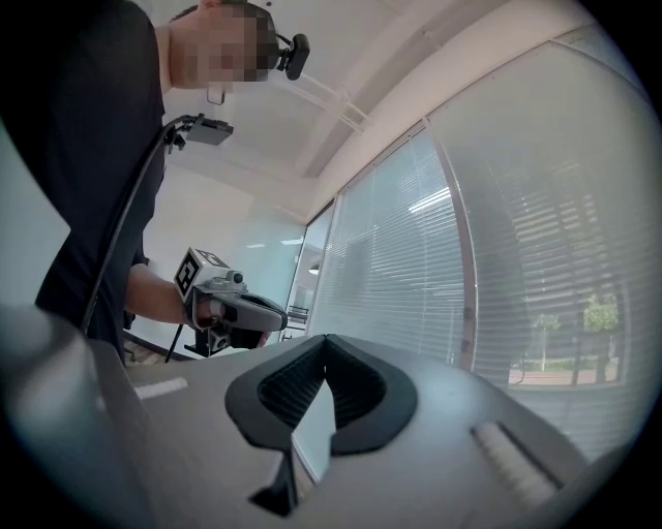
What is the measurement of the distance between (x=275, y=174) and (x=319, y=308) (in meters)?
2.28

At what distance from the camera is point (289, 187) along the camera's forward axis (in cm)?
241.8

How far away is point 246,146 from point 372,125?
78.74 inches

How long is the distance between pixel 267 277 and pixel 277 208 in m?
0.99

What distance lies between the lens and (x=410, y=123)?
0.80 m

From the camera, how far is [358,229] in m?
1.06

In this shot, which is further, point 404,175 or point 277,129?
point 277,129

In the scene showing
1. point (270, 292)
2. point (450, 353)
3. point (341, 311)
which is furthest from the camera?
point (270, 292)

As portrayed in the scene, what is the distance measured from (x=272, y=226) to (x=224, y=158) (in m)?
1.44

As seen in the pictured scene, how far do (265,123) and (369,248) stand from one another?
239.1 cm

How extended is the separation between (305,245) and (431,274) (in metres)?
1.86

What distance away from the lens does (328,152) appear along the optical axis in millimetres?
2173

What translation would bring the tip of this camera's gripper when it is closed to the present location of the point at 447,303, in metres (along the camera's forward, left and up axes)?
(0.325, -0.397, -0.084)

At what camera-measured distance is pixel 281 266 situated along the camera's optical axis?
2022 mm

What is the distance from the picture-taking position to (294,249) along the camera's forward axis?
2154 mm

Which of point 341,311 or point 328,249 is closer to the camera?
point 341,311

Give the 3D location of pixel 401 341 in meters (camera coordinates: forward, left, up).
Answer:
(0.540, -0.288, -0.313)

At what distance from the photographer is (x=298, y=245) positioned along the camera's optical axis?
86.39 inches

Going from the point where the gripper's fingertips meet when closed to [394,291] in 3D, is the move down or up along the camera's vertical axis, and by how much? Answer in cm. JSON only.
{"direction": "down", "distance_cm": 8.3}

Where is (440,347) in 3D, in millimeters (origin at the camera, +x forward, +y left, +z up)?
(402, -359, -277)

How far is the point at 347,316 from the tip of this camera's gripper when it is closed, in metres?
0.83

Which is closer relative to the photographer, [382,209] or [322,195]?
[382,209]

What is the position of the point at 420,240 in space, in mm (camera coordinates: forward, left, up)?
(606, -392, 89)

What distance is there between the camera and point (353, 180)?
134.4 centimetres

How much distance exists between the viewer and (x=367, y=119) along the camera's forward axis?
4.789 feet

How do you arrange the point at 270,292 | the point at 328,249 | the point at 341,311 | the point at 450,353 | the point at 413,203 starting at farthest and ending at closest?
the point at 270,292 > the point at 328,249 > the point at 341,311 > the point at 413,203 > the point at 450,353

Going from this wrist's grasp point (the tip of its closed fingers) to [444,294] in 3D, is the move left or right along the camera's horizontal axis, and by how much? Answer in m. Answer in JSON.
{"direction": "right", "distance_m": 0.397}
